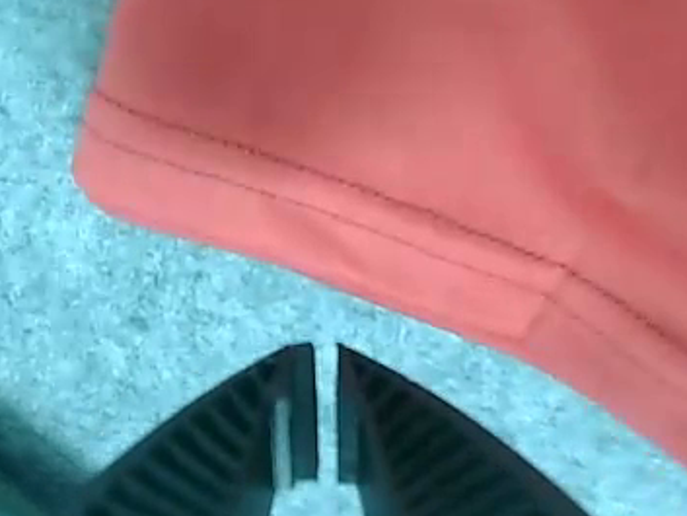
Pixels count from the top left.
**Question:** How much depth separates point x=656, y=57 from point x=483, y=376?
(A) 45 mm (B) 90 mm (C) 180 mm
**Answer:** A

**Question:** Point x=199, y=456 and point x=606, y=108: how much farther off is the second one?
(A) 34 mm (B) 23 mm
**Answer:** A

